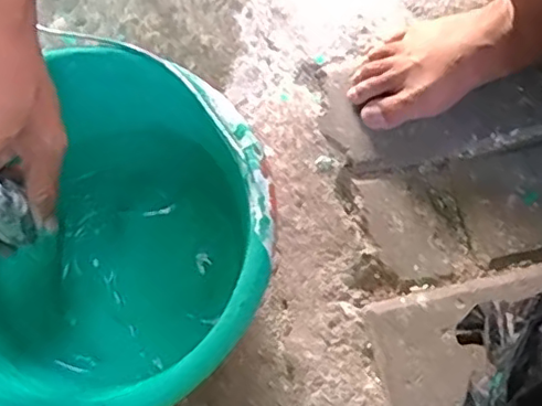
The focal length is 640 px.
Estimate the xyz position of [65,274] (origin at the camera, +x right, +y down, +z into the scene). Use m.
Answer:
(-0.153, 0.054, 0.489)

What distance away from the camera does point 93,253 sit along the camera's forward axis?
0.501 m

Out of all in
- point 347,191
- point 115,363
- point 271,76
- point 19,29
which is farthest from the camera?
point 271,76

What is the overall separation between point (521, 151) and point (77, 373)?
1.282 ft

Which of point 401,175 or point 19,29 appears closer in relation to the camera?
point 19,29

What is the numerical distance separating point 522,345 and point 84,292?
321 millimetres

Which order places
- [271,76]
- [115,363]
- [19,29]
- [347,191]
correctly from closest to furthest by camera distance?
[19,29] < [115,363] < [347,191] < [271,76]

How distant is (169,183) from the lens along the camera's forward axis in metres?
0.526

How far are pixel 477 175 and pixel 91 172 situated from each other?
12.31 inches

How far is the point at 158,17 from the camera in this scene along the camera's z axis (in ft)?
2.018

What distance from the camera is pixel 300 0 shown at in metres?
0.592

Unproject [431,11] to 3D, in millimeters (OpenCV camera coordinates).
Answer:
(146, -174, 573)

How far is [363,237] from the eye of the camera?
1.679ft

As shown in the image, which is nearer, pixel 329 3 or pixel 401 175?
pixel 401 175

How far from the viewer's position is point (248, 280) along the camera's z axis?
373 mm

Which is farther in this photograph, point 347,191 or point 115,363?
point 347,191

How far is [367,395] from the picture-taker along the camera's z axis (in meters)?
0.473

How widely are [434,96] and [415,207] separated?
3.65 inches

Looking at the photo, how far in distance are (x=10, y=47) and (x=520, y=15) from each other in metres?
0.358

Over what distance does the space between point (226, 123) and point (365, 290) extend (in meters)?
0.185

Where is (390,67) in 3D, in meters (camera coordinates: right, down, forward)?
(0.100, -0.113, 0.529)

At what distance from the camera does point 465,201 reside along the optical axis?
20.53 inches

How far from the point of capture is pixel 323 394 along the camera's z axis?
0.477 m
